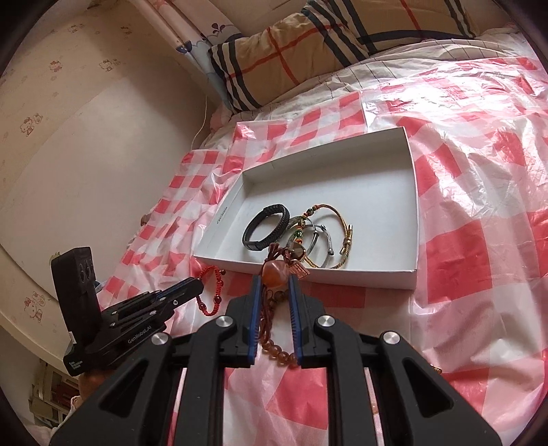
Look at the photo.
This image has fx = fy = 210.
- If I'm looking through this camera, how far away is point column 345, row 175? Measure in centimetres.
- I'd say 25.8 centimetres.
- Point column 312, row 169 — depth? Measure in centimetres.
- It's roughly 30.6 centimetres from the lens.
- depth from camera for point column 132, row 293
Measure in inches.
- Its depth is about 15.0 inches.
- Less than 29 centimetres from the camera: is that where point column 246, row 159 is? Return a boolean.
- False
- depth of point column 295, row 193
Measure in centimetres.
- Looks like 30.0 centimetres.
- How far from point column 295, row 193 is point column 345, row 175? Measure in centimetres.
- About 7.7 centimetres.
